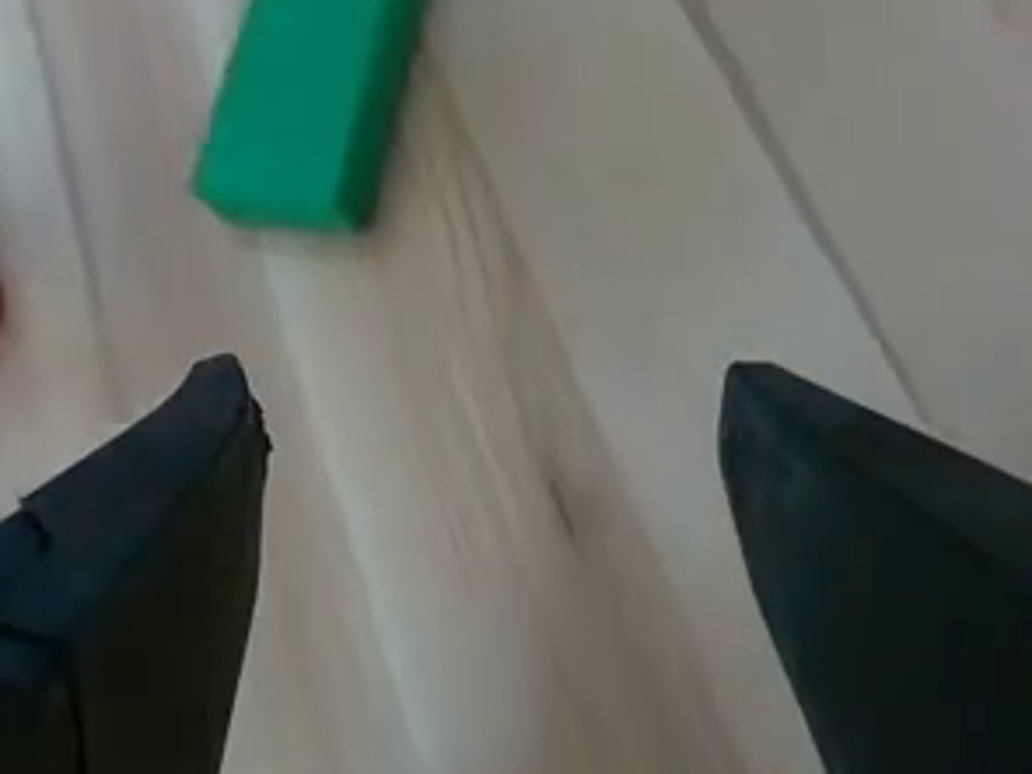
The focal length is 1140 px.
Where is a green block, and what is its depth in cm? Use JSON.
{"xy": [295, 148], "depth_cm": 19.9}
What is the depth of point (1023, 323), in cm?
16.6
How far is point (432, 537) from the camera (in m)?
0.180
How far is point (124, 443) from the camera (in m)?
0.086
